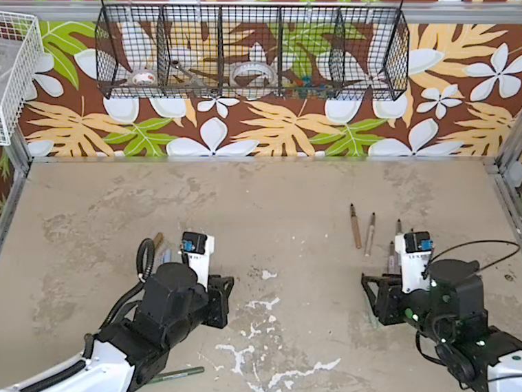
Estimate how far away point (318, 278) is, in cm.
101.6
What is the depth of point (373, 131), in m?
1.20
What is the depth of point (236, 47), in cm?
99.5
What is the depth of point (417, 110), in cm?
115.7
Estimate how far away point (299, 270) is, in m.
1.04
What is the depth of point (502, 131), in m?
1.20
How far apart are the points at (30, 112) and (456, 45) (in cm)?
93.4
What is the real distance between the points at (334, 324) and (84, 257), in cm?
52.6
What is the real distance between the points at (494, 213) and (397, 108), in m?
0.33
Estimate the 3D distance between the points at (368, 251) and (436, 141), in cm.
37.1
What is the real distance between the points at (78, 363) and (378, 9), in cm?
78.8
